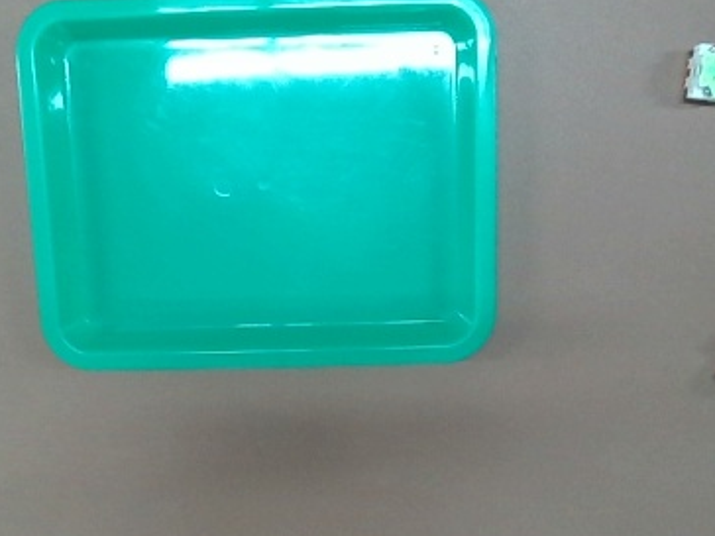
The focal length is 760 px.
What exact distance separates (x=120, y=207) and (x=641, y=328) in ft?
1.323

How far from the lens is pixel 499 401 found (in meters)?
0.590

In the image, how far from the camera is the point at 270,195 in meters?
0.565

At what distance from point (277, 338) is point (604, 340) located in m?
0.247

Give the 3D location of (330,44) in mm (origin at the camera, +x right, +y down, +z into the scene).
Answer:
(-20, -161, 550)

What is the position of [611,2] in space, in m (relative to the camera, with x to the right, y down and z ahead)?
(0.180, -0.188, 0.549)

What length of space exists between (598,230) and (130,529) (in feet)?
1.425

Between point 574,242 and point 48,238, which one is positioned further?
point 574,242

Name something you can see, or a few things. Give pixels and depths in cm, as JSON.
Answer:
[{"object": "green tray", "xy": [258, 57], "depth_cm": 55.0}]

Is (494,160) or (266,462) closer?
(494,160)

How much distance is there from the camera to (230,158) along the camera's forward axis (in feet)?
1.839

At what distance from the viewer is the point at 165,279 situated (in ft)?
1.882

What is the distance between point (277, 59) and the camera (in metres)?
0.550

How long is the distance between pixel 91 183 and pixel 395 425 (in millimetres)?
296

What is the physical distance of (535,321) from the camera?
1.908ft

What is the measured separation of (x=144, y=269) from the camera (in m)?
0.572

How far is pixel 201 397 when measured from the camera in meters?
0.587
